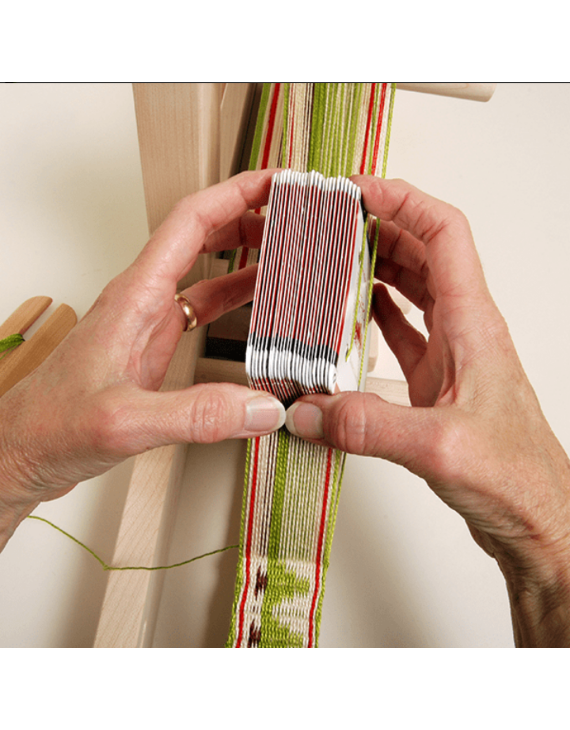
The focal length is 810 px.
1. Which one is more in the foreground, the green yarn near (127, 567) or the wooden dowel peg near (454, 90)?
A) the green yarn
B) the wooden dowel peg
A
2. Distance, the green yarn near (127, 567) to the wooden dowel peg near (454, 90)?
A) 0.943 m
B) 0.633 m
C) 0.425 m
D) 0.285 m
D
3. depth of the point at (214, 461)
A) 0.141 m
B) 0.245 m
C) 0.425 m
C
4. Out of the point at (37, 351) and the point at (502, 239), which one is the farther away?
A) the point at (37, 351)
B) the point at (502, 239)
B
5. So how far away from us is the point at (185, 510) in this picture?
A) 0.273 m
B) 0.414 m
B
6. For the log: distance between the point at (214, 461) and the point at (185, 510)?
A) 0.049 m
B) 0.029 m
B
7. Between the point at (37, 351) and the point at (502, 239), how far is it?
A) 0.297 m
B) 0.169 m
A
